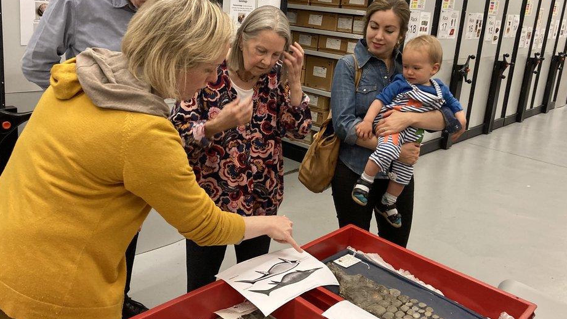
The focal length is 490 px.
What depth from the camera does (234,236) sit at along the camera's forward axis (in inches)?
51.1

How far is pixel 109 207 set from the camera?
1123 millimetres

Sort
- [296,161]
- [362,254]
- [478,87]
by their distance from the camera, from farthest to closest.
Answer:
[478,87]
[296,161]
[362,254]

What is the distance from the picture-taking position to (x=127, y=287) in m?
2.43

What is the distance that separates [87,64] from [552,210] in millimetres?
4429

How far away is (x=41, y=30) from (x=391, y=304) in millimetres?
1642

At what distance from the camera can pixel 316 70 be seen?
500cm

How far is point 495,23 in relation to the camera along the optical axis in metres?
6.44

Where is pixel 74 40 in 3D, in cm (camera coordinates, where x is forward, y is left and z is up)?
(193, 83, 47)

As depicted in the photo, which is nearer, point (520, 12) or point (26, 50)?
point (26, 50)

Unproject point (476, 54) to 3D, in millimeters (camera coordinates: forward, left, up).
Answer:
(6225, -2450, 1335)

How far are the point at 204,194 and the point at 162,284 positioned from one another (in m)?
1.86

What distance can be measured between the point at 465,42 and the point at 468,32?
139mm

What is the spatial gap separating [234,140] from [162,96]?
2.30 ft

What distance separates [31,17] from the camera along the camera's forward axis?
2250 millimetres

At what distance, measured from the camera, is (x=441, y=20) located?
17.7 ft

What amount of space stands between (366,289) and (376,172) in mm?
645

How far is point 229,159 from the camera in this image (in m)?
1.82

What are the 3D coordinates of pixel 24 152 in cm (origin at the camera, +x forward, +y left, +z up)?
(114, 61, 2)

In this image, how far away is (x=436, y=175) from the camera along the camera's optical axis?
504 cm

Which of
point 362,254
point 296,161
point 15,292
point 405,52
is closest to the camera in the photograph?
point 15,292

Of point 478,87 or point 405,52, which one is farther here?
point 478,87

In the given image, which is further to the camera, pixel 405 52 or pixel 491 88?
pixel 491 88
